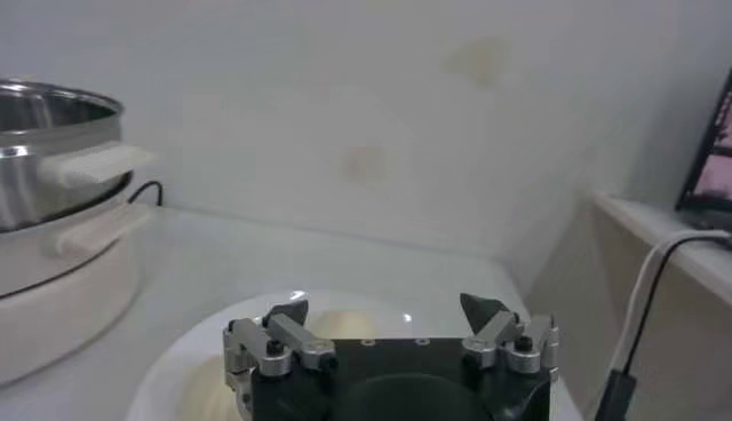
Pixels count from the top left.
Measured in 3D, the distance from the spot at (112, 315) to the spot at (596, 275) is 76.5 centimetres.
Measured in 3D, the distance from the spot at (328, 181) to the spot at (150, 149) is 30.7 centimetres.
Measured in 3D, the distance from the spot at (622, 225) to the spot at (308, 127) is 57.1 centimetres.
